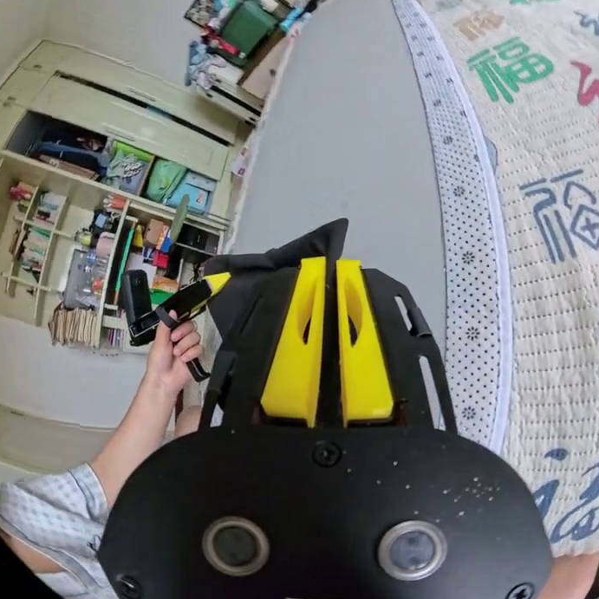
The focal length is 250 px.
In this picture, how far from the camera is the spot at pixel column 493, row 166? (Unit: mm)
144 mm
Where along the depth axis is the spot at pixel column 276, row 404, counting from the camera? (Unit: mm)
66 mm
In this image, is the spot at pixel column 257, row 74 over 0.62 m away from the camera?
yep
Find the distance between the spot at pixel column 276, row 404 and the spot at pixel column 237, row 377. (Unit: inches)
0.6 in
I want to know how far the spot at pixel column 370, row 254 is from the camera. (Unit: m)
0.244 m
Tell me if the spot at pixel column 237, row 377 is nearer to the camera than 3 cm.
nope
